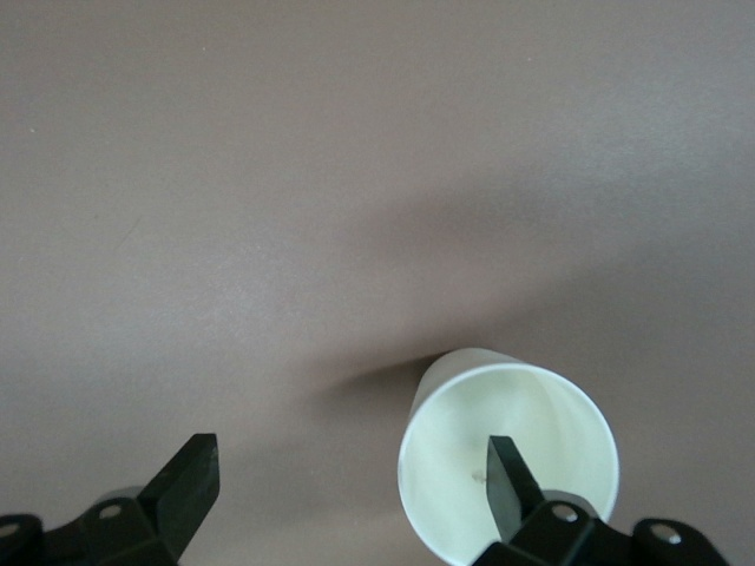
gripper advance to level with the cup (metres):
0.07
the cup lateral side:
right
